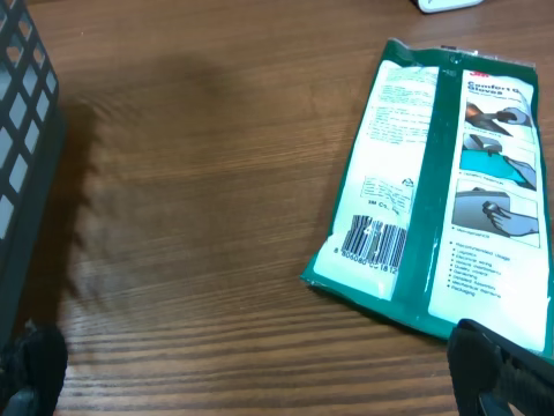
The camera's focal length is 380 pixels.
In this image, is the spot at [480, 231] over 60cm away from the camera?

No

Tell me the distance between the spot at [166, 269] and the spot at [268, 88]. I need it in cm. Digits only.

20.8

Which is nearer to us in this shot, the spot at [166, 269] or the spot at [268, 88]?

spot at [166, 269]

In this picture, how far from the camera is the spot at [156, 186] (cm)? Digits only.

29.7

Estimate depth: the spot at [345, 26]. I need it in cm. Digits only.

43.1

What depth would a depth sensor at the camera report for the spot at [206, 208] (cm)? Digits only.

28.1

